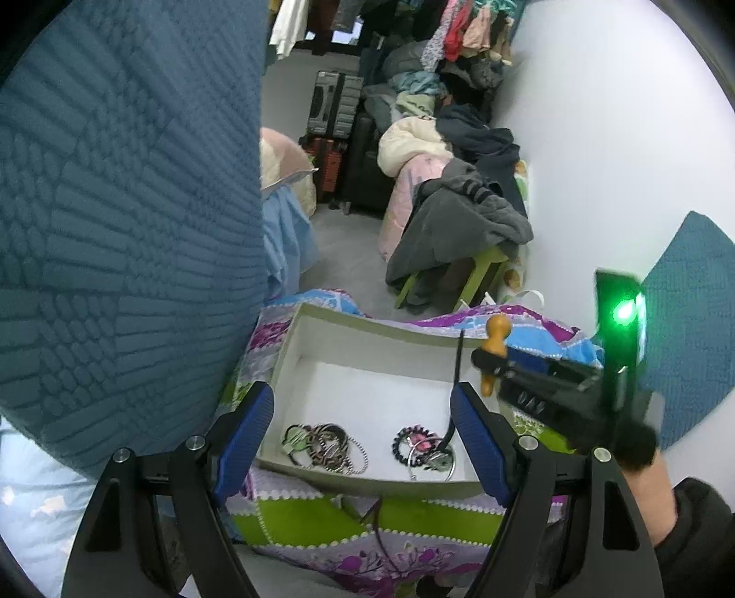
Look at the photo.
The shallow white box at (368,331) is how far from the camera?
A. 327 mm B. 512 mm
A.
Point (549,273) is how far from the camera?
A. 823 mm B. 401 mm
A.
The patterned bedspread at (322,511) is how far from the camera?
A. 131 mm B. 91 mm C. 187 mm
C.
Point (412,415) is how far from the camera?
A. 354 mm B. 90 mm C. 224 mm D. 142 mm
A.
